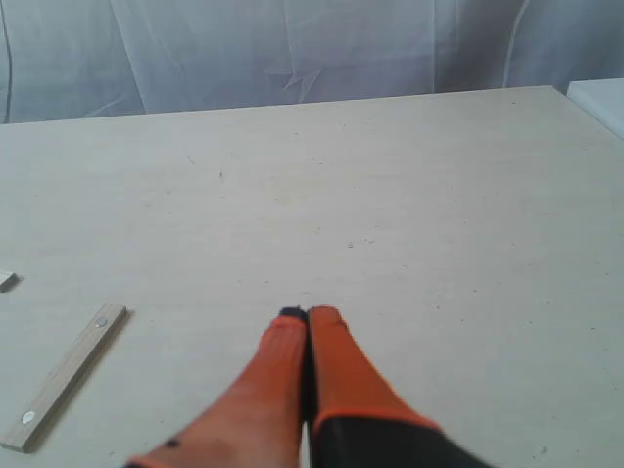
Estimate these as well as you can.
Input: which is deeper the spot at pixel (254, 95) or the spot at pixel (109, 314)
Answer in JSON.
Output: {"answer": "spot at pixel (254, 95)"}
Input: Where along the depth axis is the spot at pixel (563, 83), counting from the camera? Measure in cm. Answer in JSON.
Output: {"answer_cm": 75.6}
Input: camera to the spot at pixel (120, 30) distance pls
Measure in cm. Answer in JSON.
Output: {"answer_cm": 71.1}
Input: I'd like to know which is nearer the camera: the spot at pixel (168, 292) or the spot at pixel (574, 101). Answer in JSON.
Output: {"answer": "spot at pixel (168, 292)"}
